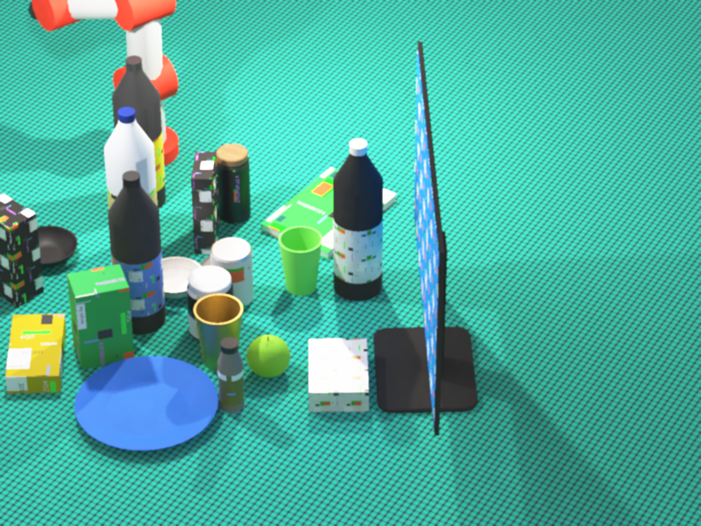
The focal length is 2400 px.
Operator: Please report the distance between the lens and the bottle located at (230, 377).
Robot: around 13.1ft
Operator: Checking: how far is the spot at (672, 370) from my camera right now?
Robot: around 13.6ft
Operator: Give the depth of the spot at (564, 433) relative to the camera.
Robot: around 13.1ft
